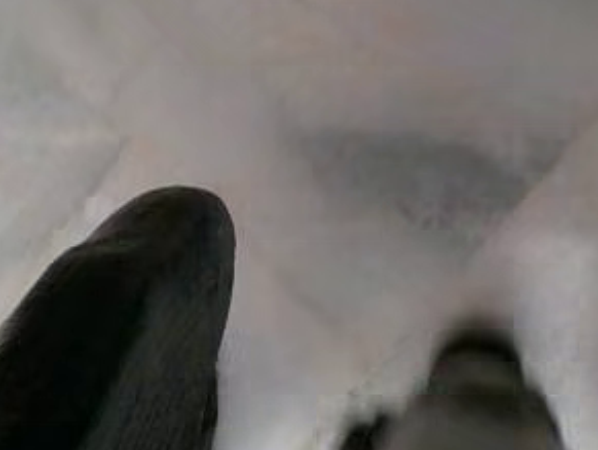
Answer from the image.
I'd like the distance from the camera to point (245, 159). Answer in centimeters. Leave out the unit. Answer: 67.2
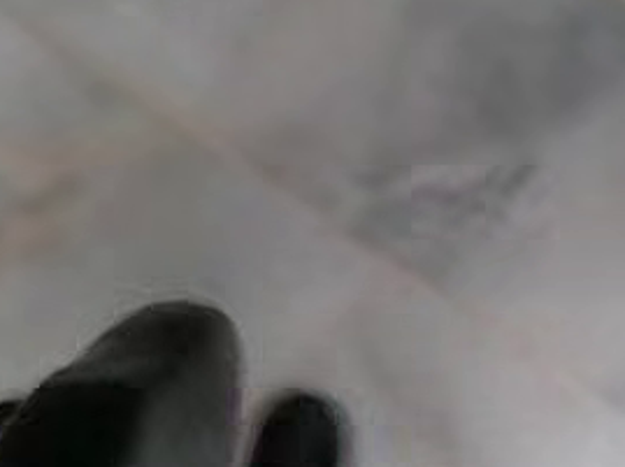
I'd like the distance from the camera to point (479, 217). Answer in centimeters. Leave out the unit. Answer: 66.2
